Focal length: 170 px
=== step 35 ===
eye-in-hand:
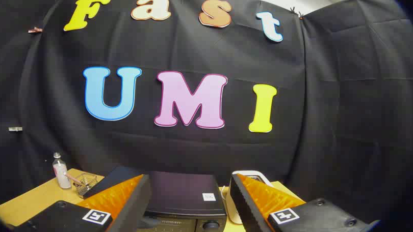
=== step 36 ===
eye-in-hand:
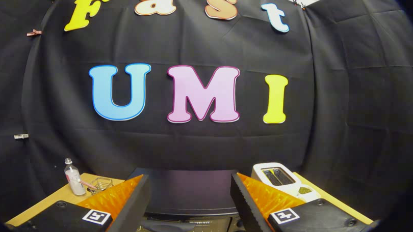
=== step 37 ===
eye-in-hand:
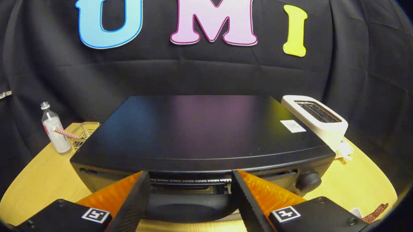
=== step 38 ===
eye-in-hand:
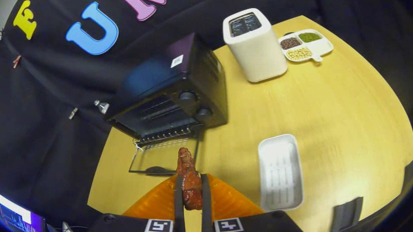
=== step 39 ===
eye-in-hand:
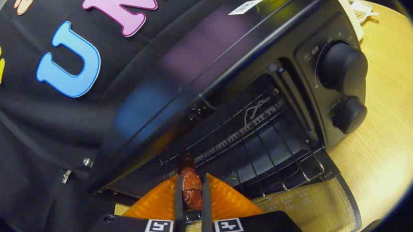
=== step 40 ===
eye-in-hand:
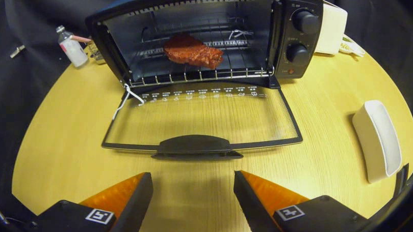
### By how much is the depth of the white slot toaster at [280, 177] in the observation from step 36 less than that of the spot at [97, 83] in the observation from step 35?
234 mm

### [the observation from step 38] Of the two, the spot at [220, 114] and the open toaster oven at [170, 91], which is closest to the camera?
the open toaster oven at [170, 91]

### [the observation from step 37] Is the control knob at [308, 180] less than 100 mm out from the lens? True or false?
false

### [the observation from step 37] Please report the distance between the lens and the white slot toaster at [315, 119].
approximately 317 mm

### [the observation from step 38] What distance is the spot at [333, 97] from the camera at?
approximately 292 mm

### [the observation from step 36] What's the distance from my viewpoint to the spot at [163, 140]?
approximately 760 mm

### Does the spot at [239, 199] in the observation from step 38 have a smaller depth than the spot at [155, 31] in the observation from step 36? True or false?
true

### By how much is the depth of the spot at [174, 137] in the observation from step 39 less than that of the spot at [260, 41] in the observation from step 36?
730 mm

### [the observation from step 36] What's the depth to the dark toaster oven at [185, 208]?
approximately 278 mm

